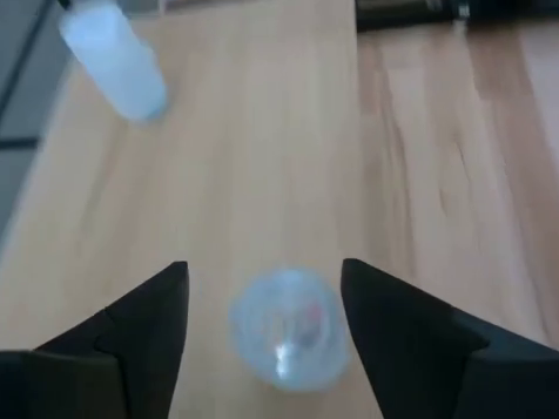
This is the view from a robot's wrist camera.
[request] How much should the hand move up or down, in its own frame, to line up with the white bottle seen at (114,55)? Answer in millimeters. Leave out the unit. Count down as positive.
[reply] -64
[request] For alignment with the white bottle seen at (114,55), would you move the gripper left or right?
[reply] left
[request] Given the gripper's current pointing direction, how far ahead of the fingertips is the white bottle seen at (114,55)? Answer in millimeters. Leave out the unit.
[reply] 109
